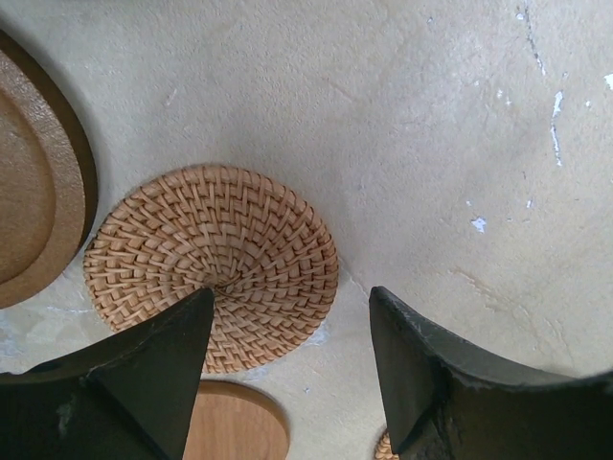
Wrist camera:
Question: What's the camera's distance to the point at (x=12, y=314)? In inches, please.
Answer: 5.9 inches.

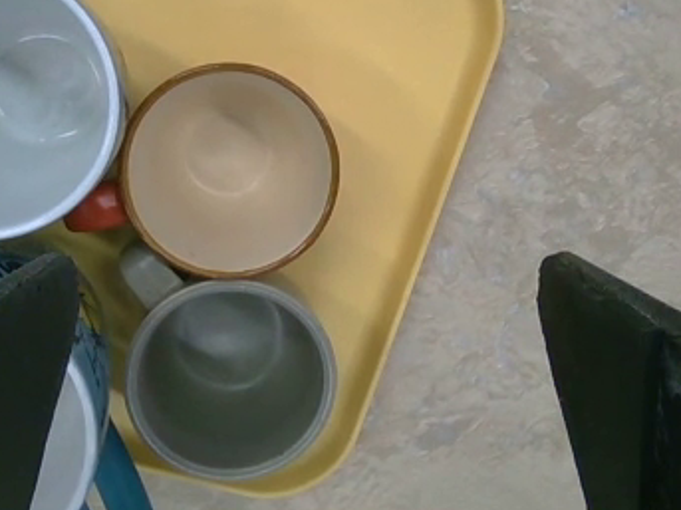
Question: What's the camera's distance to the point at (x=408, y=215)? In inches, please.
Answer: 11.7 inches.

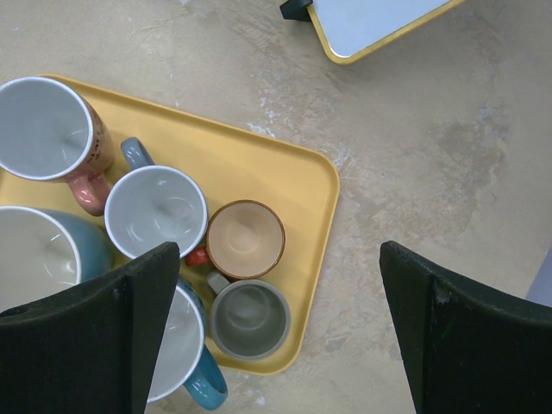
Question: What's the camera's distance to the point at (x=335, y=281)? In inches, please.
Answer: 13.6 inches.

